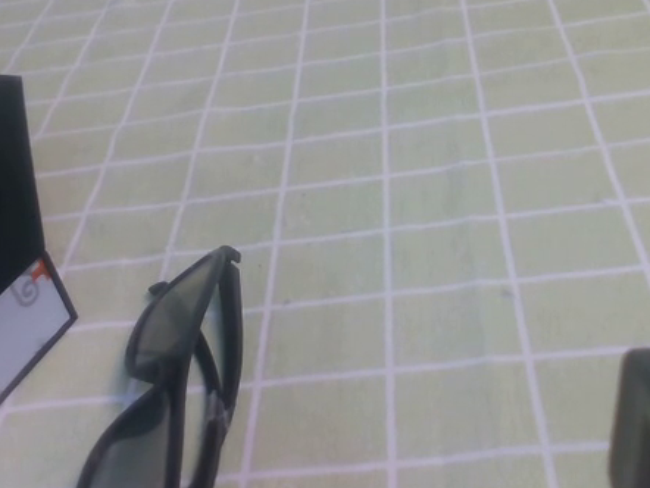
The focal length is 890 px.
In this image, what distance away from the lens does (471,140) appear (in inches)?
16.94

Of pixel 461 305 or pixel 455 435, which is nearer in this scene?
pixel 455 435

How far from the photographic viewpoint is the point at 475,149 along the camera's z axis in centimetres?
42.3

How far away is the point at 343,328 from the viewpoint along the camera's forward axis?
0.35 meters

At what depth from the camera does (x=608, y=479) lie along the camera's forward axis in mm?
273

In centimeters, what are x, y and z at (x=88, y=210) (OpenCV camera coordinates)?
(-11.7, -1.6, 44.8)

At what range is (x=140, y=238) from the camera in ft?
1.38

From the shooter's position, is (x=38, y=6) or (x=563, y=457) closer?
(x=563, y=457)

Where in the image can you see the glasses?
(159,437)

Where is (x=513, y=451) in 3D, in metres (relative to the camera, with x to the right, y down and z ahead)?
(0.061, 0.068, 0.288)

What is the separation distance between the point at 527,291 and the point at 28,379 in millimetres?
200

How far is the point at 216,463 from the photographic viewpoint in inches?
12.09

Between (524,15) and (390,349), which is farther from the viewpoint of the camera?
(524,15)

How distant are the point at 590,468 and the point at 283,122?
26.3cm

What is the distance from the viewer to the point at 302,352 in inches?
13.48

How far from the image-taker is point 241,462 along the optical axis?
30.7cm

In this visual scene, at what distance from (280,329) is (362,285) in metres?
0.04

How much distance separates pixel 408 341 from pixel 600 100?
0.18m
